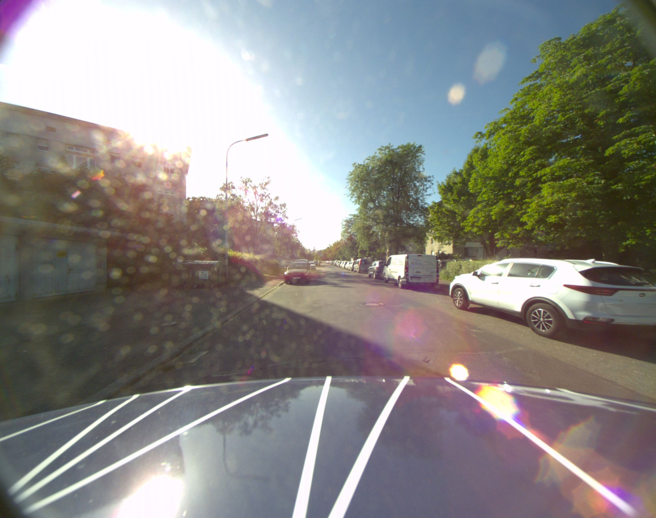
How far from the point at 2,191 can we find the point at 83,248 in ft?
18.0

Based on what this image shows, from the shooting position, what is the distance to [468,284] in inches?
278

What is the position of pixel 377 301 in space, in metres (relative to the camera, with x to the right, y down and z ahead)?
(1.96, 1.64, 9.42)

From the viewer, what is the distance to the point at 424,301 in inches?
378

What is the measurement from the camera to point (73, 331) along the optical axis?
533cm

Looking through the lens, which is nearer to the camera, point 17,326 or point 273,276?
point 17,326

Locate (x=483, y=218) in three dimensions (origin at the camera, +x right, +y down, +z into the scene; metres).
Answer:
(7.10, -1.98, 10.59)

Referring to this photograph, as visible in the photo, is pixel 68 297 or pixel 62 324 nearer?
pixel 62 324

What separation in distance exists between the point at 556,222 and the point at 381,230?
1056 inches

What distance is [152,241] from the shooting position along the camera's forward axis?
1247 centimetres

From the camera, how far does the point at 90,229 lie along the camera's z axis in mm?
11375

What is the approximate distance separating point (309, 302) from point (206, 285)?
601 centimetres

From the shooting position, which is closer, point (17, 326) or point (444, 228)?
point (17, 326)

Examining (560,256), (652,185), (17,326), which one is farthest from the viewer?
(560,256)

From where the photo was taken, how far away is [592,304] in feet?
13.3

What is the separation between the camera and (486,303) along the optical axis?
6250 millimetres

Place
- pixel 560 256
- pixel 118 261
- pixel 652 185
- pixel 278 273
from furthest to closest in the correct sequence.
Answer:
1. pixel 278 273
2. pixel 560 256
3. pixel 118 261
4. pixel 652 185

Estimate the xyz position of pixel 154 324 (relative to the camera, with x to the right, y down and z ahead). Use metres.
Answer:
(-4.67, 1.66, 6.14)

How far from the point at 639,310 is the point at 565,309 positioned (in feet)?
3.08

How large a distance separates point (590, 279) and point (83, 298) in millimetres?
16111

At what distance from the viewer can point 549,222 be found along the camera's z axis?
25.7 feet

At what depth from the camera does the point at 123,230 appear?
471 inches

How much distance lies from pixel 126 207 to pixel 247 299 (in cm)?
917
